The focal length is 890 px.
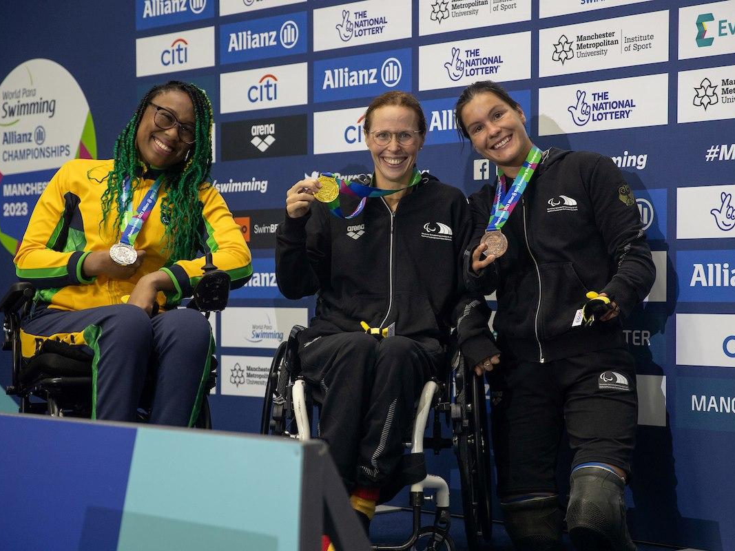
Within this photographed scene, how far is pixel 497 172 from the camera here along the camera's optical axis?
3.10 meters

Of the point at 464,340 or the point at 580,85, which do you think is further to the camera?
the point at 580,85

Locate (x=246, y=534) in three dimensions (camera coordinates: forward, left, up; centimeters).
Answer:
(137, 18, -40)

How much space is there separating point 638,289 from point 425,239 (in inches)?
27.2

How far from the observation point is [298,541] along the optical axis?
1.30 meters

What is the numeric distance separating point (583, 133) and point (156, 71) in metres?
2.28

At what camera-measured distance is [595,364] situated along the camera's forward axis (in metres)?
2.80

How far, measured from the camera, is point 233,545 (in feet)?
4.54

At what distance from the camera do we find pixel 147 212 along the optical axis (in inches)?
115

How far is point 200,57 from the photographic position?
173 inches

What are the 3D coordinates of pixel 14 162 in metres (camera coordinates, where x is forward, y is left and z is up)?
(4.98, 1.96, 0.63)

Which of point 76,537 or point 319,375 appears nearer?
point 76,537

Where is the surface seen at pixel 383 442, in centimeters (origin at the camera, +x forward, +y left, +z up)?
(247, -4, -46)

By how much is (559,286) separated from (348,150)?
4.52ft

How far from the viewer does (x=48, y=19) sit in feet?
16.1

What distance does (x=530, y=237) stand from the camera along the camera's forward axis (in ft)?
9.71

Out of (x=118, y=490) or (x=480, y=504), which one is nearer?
(x=118, y=490)

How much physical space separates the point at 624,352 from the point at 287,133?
196cm

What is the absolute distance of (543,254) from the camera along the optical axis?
291 centimetres

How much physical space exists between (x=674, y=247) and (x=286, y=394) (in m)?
1.46

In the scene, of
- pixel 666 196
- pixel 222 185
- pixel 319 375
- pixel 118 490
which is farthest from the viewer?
pixel 222 185

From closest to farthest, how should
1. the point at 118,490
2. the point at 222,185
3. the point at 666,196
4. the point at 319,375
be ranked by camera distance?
1. the point at 118,490
2. the point at 319,375
3. the point at 666,196
4. the point at 222,185

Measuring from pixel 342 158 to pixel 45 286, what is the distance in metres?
1.53
